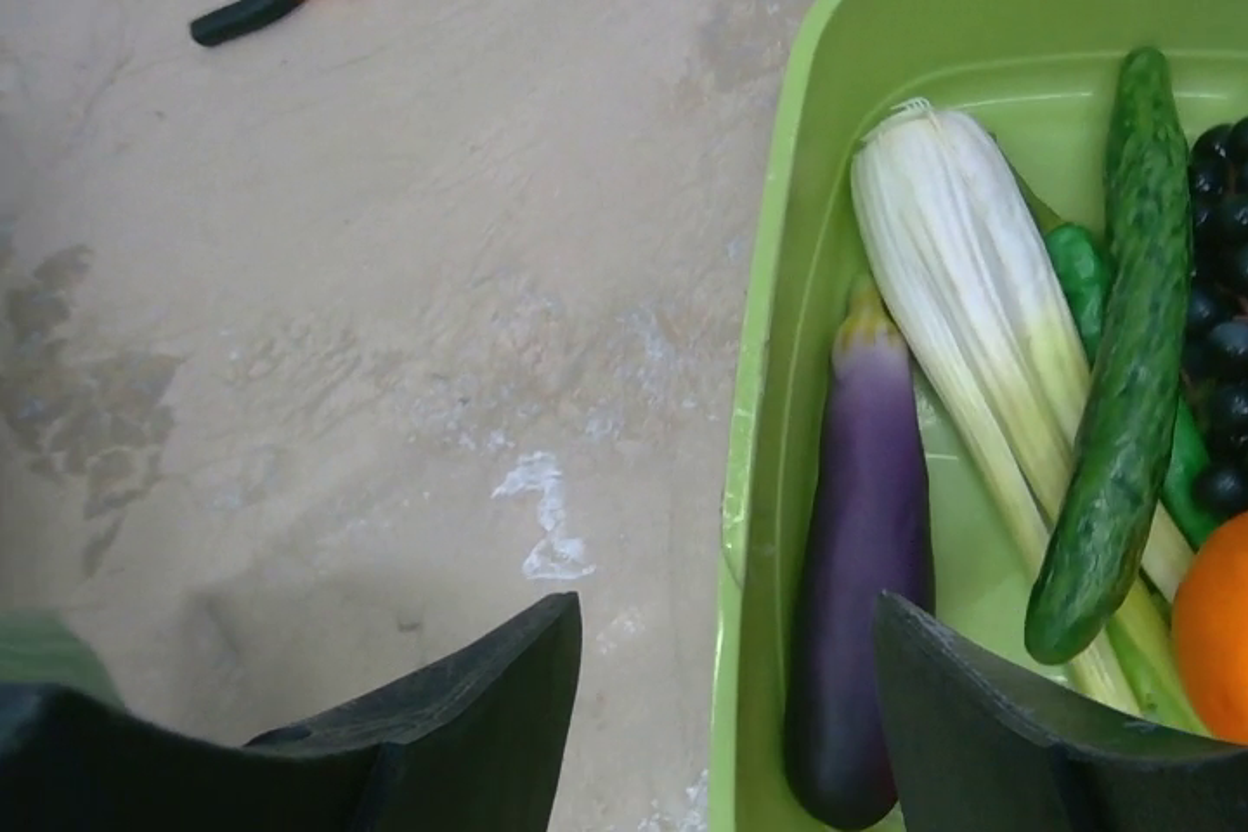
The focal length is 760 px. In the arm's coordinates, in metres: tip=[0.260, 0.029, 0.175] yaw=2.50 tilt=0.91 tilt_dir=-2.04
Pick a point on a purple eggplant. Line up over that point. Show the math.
Purple eggplant: pixel (865, 555)
Going straight down, the gripper lands at: (800, 579)
Gap right in the image ≈ 0.024 m
Gap up in the image ≈ 0.008 m
Image right, in the arm's axes = (cos(yaw), sin(yaw)) = (cos(2.50), sin(2.50)) = (-0.801, 0.598)
Image up, in the arm's axes = (-sin(yaw), cos(yaw)) = (-0.598, -0.801)
Move = gap right × image right + gap up × image up = 0.024 × (-0.801, 0.598) + 0.008 × (-0.598, -0.801) = (-0.024, 0.008) m
Goal = tip + move = (0.260, 0.029) + (-0.024, 0.008) = (0.236, 0.037) m
Length of the move = √((-0.024)² + 0.008²) = 0.025 m
Already lined up (within 0.02 m)? 0.025 ≥ 0.02, so no
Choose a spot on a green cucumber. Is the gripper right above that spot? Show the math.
Green cucumber: pixel (1127, 429)
Going straight down, the gripper lands at: (800, 579)
Gap right in the image ≈ 0.107 m
Gap up in the image ≈ 0.047 m
Image right, in the arm's axes = (cos(yaw), sin(yaw)) = (cos(2.50), sin(2.50)) = (-0.801, 0.598)
Image up, in the arm's axes = (-sin(yaw), cos(yaw)) = (-0.598, -0.801)
Move = gap right × image right + gap up × image up = 0.107 × (-0.801, 0.598) + 0.047 × (-0.598, -0.801) = (-0.114, 0.026) m
Goal = tip + move = (0.260, 0.029) + (-0.114, 0.026) = (0.146, 0.055) m
Length of the move = √((-0.114)² + 0.026²) = 0.117 m
Lined up (within 0.02 m)? 0.117 ≥ 0.02, so no
